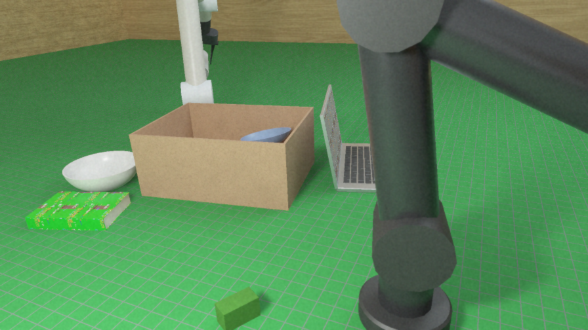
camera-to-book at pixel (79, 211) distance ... 37 inches
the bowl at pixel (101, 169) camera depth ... 47 inches
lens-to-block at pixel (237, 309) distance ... 25 inches
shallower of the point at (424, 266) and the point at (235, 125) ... the point at (424, 266)
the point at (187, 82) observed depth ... 52 inches
